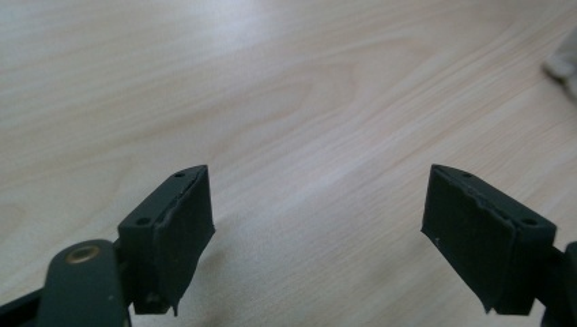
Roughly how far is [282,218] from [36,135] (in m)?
0.115

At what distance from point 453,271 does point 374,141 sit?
0.066m

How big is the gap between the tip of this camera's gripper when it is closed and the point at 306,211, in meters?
0.019

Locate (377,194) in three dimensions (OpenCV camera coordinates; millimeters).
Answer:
(40, 14, 131)

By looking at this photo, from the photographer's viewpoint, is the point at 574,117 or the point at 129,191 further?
the point at 574,117

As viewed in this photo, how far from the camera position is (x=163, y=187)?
8.0 cm

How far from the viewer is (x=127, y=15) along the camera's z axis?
0.556ft

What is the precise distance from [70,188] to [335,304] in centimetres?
11.5

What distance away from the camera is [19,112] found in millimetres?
133

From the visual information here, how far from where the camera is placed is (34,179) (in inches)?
4.72

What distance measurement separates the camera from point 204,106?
0.144m

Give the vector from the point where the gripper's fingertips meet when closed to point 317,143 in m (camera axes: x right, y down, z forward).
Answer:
(0.004, -0.016, 0.028)

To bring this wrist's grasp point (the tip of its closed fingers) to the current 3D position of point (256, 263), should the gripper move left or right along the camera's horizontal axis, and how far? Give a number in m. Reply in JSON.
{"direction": "left", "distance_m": 0.022}

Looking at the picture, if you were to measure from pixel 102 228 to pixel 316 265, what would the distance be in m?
0.084

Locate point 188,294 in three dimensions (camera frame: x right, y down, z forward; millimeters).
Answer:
(-36, 48, 106)

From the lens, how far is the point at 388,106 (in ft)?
0.511

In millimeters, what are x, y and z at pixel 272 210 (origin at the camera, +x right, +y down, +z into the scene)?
(-6, 20, 123)

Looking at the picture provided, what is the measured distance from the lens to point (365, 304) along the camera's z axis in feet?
0.360

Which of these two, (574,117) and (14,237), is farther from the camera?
(574,117)

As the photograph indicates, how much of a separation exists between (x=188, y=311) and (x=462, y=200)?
0.312 feet

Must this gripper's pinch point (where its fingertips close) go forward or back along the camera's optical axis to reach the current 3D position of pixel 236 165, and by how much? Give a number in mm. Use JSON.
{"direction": "forward", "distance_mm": 19}

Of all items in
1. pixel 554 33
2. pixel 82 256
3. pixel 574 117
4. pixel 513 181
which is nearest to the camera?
pixel 82 256

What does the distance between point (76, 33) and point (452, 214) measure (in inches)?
7.79

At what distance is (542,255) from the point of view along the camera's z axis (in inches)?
2.42

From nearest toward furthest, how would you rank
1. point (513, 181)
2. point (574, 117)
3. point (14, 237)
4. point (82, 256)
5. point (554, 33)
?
point (82, 256), point (14, 237), point (513, 181), point (574, 117), point (554, 33)

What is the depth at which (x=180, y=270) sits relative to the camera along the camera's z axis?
0.073 m

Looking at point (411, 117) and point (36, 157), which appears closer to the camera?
point (36, 157)
